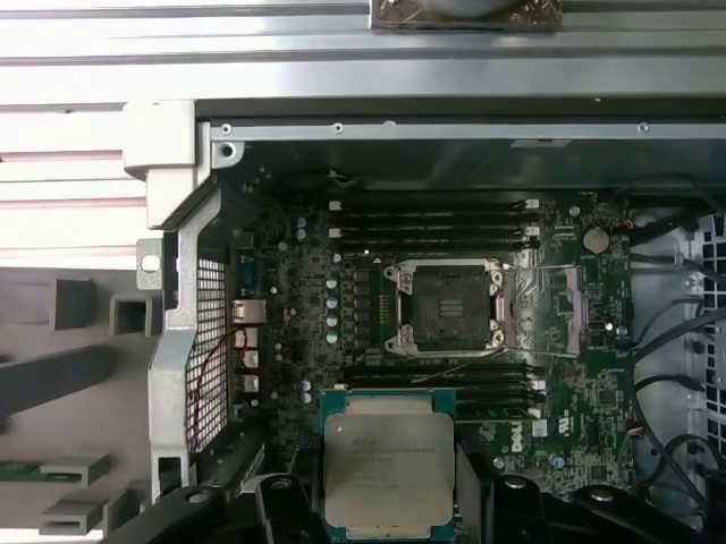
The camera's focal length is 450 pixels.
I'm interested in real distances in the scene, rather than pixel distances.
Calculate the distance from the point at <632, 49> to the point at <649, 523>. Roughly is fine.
Approx. 41 cm
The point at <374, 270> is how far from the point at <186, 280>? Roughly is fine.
Approx. 17 cm
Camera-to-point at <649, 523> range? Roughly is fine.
Approx. 9 cm
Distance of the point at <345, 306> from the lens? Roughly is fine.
Approx. 35 cm
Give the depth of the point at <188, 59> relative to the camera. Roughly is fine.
Approx. 37 cm
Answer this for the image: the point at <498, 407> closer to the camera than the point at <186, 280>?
No
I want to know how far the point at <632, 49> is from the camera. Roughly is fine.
Approx. 38 cm
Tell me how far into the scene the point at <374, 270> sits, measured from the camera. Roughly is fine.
Approx. 35 cm
